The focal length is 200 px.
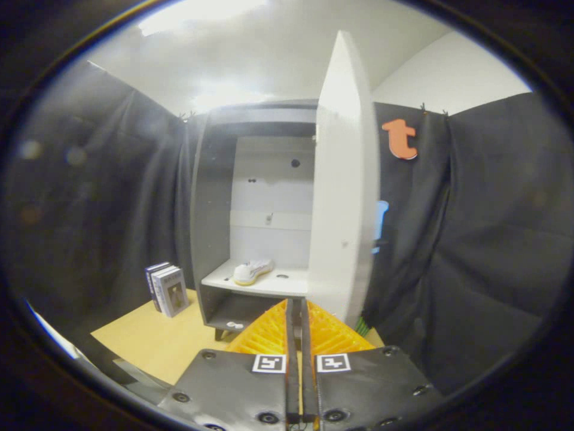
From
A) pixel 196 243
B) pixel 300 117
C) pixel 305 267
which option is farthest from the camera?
pixel 305 267

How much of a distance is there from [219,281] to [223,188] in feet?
1.24

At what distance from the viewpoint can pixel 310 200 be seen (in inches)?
30.32

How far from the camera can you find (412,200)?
801 millimetres

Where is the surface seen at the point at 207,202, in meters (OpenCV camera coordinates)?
(-0.248, -0.047, 0.574)

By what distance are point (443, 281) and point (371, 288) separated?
40.1 centimetres

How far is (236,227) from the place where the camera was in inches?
31.24

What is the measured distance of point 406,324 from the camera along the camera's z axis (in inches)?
34.39

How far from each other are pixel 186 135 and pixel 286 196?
0.79m

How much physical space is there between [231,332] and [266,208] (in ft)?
1.96

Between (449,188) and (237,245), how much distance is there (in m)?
1.03

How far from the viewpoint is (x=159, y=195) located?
2.928 feet

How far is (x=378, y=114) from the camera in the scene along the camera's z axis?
31.74 inches

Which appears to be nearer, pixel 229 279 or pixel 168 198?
pixel 229 279

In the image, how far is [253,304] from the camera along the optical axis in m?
0.69

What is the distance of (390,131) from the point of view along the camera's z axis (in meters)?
0.79

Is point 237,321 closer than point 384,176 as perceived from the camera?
Yes

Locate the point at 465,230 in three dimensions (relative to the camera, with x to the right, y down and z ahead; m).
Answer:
(0.778, 0.066, 0.588)

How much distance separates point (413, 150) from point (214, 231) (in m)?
0.98

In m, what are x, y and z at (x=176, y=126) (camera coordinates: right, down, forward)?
(-0.668, -0.617, 0.917)

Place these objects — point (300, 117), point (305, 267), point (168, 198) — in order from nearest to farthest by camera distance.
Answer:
1. point (300, 117)
2. point (305, 267)
3. point (168, 198)

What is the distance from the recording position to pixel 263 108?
0.43 meters
